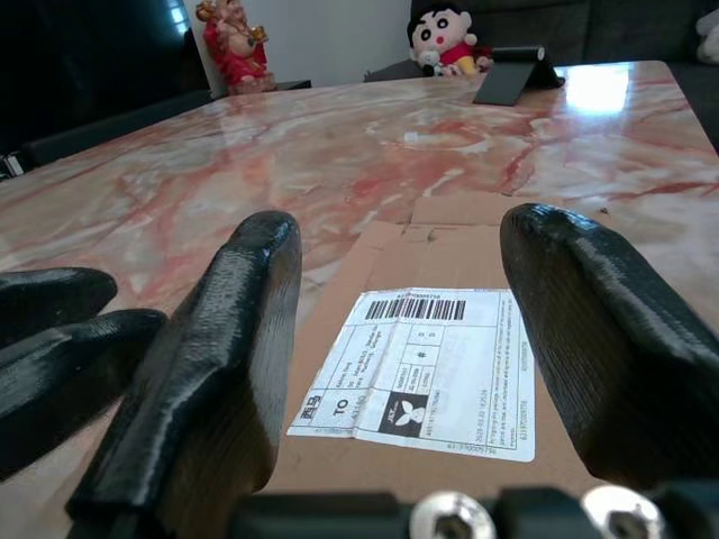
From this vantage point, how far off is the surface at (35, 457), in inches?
4.2
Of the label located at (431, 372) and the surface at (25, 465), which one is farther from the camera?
label located at (431, 372)
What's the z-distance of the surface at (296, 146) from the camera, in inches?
23.5
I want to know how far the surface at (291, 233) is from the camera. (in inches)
3.6
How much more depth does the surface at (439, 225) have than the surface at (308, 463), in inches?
6.2
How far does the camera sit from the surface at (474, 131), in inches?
20.7
